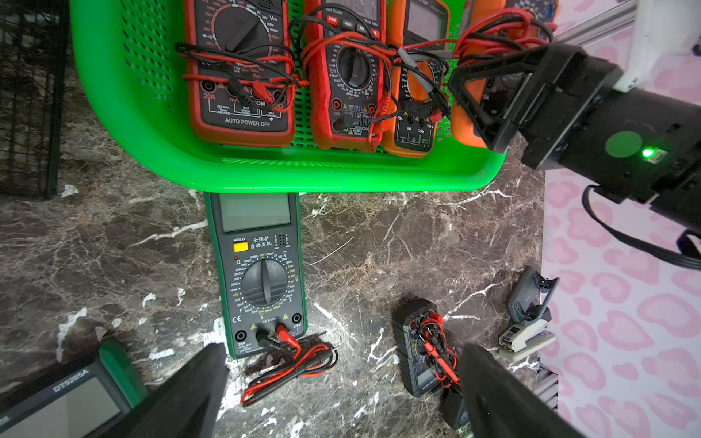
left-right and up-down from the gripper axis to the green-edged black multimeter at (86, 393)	left by 8in, then down by 4in
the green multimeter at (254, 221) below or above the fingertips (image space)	above
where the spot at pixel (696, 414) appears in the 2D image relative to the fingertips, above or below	below
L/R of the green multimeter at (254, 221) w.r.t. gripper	left
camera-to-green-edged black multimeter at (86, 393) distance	7in
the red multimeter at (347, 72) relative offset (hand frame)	right by 0in, then up by 4in, then forward by 8in
